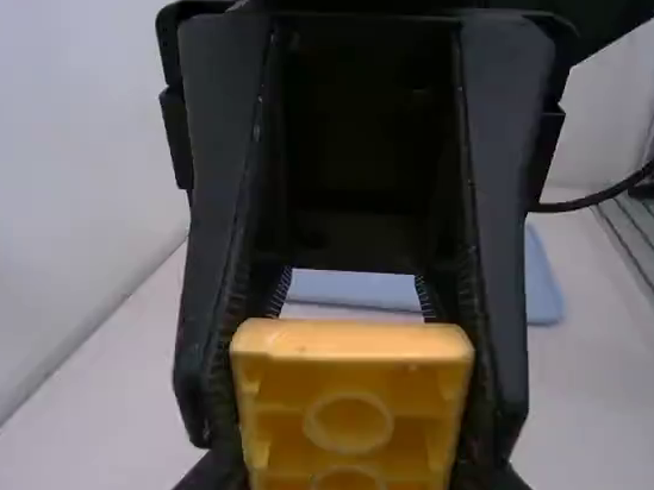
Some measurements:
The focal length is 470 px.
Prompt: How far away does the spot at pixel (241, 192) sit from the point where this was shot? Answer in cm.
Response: 7.4

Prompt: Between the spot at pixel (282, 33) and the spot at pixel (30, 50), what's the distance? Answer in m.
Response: 0.503

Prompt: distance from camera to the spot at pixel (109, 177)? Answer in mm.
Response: 605

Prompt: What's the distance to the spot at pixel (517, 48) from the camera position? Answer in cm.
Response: 9.2

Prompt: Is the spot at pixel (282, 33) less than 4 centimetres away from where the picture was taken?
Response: No.

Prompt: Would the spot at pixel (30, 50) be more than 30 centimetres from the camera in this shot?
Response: Yes.

